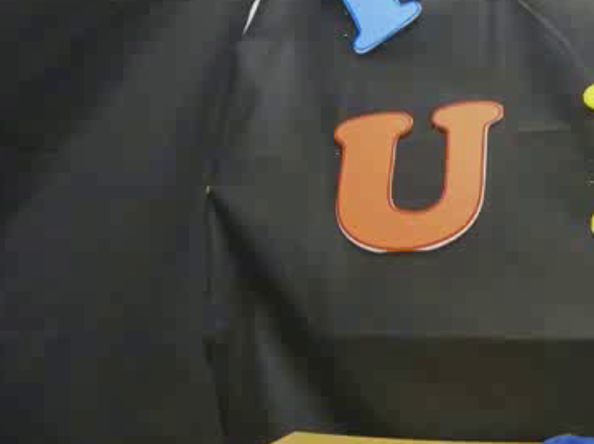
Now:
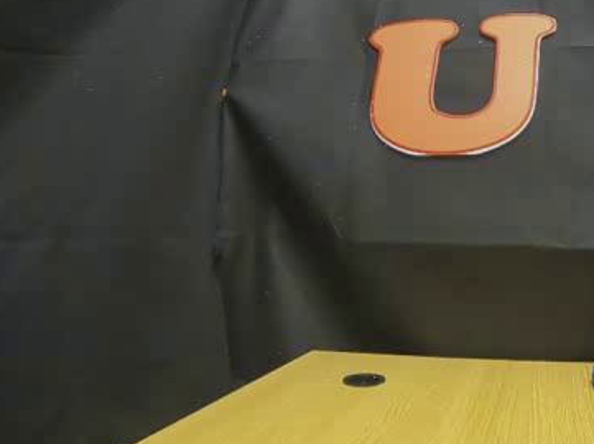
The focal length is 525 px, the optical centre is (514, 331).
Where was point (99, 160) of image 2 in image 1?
[96, 261]
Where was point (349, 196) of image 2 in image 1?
[321, 290]
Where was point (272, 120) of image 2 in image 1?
[251, 218]
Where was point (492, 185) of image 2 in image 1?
[449, 278]
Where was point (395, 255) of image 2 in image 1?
[364, 345]
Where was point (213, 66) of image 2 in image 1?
[195, 166]
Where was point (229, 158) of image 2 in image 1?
[215, 254]
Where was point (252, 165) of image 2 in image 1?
[236, 260]
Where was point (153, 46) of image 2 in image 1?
[137, 151]
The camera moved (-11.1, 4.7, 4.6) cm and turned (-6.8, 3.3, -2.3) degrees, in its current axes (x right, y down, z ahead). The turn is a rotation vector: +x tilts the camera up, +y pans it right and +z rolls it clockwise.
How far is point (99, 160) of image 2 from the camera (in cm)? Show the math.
Match in image 1: (96, 261)
Lens distortion: too large to triangulate
Estimated depth ~ 52.8 cm
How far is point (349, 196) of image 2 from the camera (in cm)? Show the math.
Match in image 1: (321, 290)
Lens distortion: too large to triangulate
Estimated depth ~ 74.9 cm
